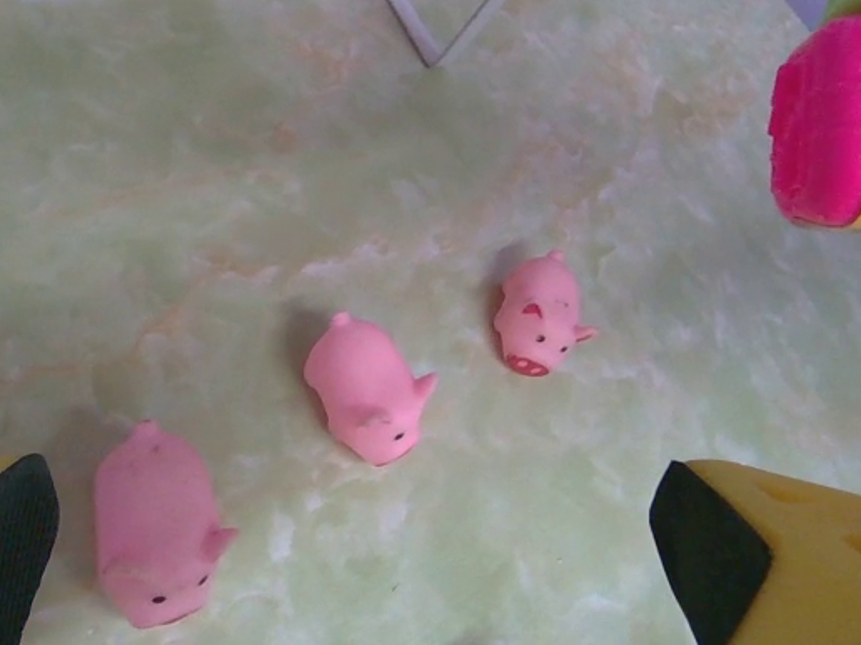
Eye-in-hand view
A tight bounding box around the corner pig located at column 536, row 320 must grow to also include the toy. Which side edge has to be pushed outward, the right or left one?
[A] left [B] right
A
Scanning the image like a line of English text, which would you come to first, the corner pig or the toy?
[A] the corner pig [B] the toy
B
